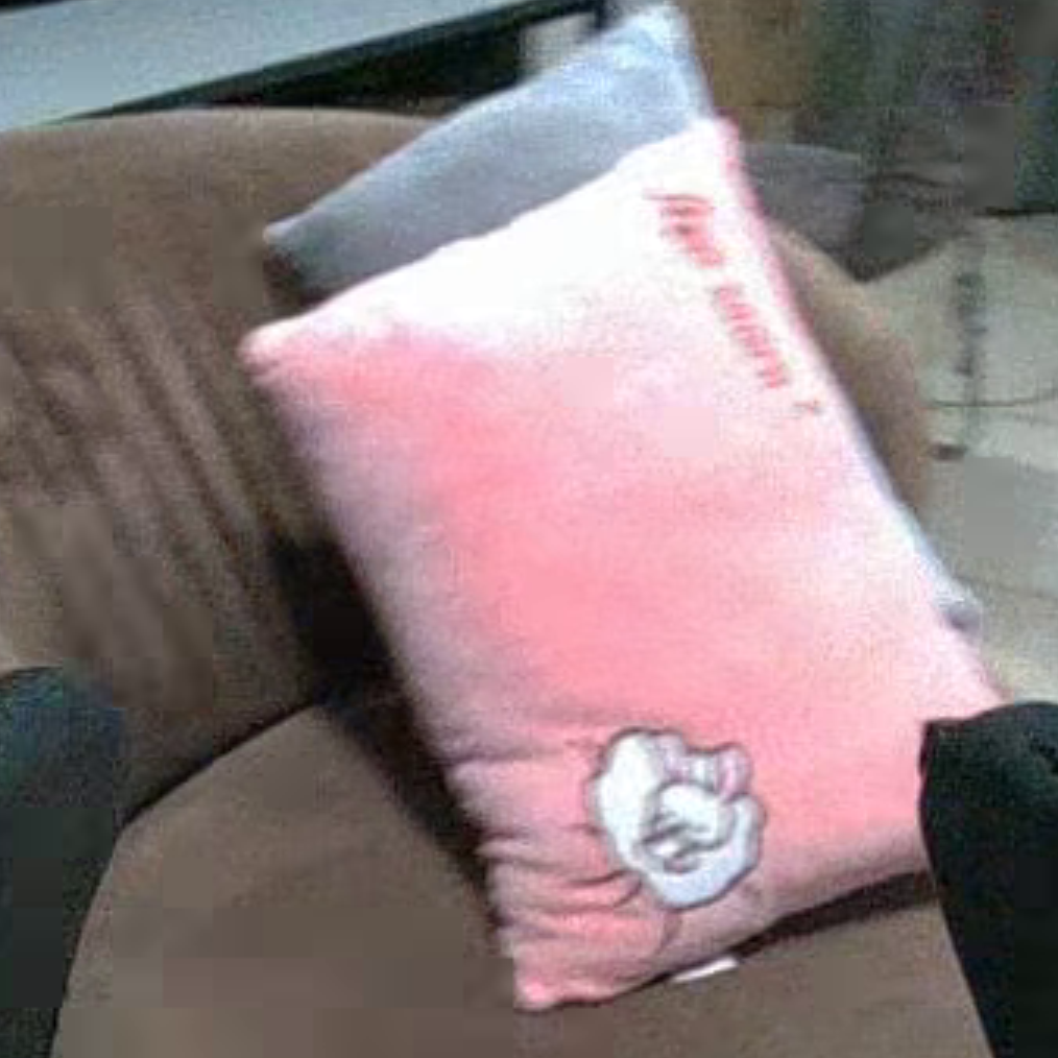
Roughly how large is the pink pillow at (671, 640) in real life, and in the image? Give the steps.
True span ≈ 35.9 cm
Opposite edges: (496, 237), (789, 912)
Span in the image = √((789 - 496)² + (912 - 237)²) = 736 px
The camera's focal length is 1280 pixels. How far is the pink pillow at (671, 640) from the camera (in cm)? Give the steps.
Distance from the camera = focal length × true span / span in the image = 1280 × 35.9 / 736 = 62.4 cm
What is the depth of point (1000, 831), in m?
0.088
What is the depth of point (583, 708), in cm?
58.6
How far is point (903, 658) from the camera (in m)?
0.606
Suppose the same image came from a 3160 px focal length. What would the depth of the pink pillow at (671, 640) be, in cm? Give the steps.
Distance from the camera = focal length × true span / span in the image = 3160 × 35.9 / 736 = 154.1 cm
